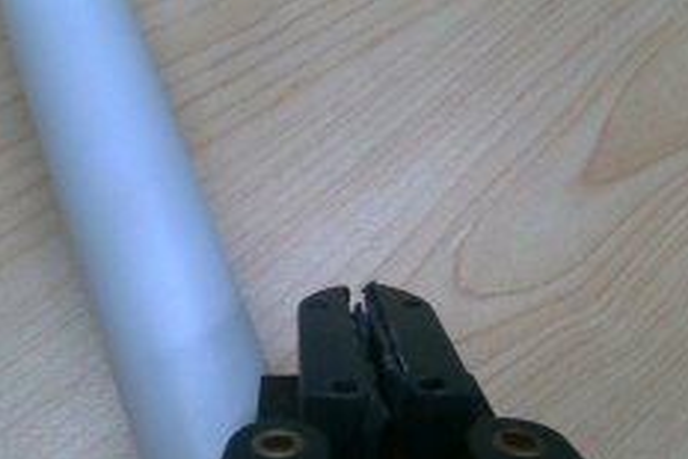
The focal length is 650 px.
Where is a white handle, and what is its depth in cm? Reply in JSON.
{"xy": [120, 229], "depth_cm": 10.8}
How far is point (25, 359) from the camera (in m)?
0.119
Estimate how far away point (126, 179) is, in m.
0.109
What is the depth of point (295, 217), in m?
0.134
